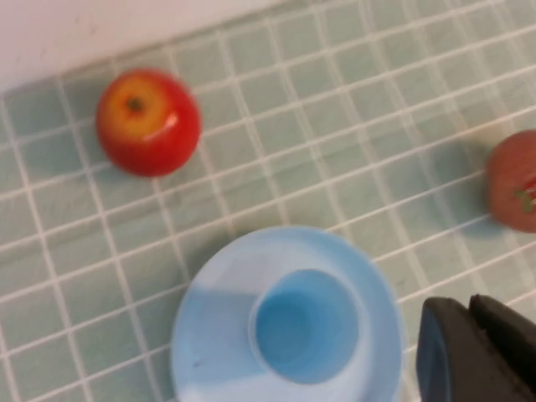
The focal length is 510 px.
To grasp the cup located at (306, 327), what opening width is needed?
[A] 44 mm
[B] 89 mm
[B]
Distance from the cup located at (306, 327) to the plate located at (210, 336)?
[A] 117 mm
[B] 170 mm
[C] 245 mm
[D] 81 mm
[D]
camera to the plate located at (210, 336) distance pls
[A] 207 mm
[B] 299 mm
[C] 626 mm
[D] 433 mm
[D]
